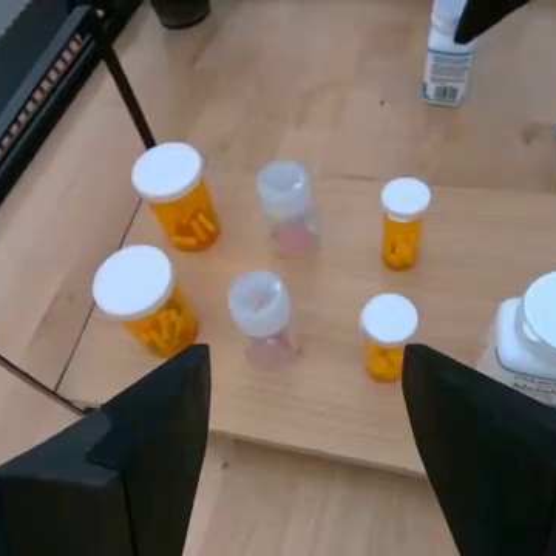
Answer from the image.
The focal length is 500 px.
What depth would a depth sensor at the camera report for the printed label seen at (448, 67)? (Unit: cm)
The depth is 41.7 cm.
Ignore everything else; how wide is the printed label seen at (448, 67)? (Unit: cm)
My estimate is 3.5 cm.
